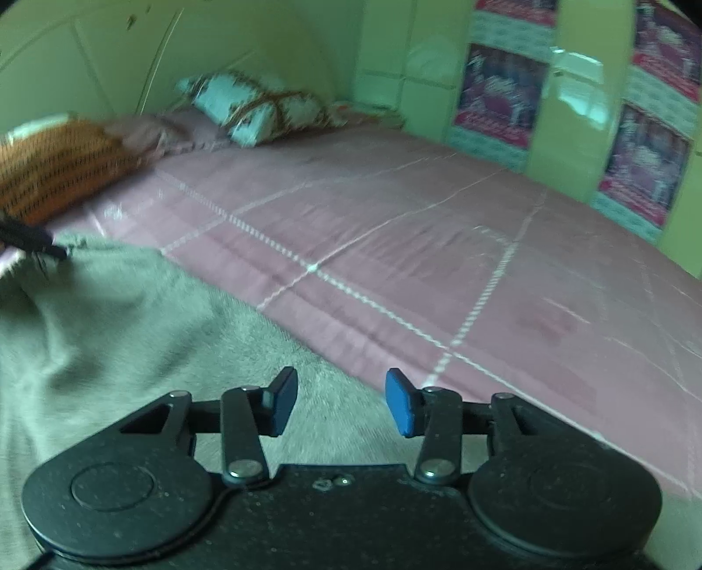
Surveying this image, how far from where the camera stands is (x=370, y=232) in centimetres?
42.4

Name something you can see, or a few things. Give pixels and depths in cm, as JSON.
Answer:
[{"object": "pants", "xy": [109, 316], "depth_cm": 24.1}, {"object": "bed", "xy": [438, 262], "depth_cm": 39.0}]

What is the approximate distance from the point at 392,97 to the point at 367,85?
0.595ft

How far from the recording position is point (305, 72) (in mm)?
1270

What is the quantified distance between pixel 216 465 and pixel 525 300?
1.194 ft

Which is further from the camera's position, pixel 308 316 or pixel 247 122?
pixel 247 122

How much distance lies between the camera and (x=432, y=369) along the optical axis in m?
0.263

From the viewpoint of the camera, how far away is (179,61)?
2.590ft

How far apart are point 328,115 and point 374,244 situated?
0.702 meters

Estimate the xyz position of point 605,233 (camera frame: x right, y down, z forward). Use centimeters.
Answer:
(66.9, -16.8, 63.7)

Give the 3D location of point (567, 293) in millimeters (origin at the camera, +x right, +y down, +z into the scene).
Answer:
(309, -7, 382)

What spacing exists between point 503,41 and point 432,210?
1371 millimetres

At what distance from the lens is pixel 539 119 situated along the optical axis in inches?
47.02

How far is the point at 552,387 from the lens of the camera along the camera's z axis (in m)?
0.255

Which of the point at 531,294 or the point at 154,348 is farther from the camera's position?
the point at 531,294

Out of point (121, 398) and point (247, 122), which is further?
point (247, 122)

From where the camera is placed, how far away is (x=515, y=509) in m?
0.044

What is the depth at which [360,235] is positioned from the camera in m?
0.415
